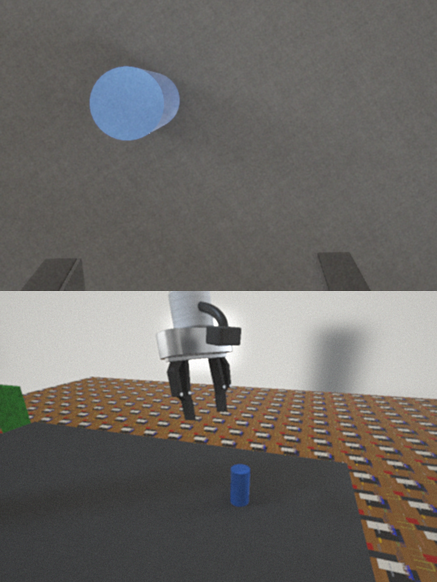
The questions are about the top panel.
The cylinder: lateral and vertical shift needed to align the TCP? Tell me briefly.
0.038 m left and 0.022 m up, then it's aligned.
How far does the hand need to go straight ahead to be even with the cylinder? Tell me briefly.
Still 0.105 m.
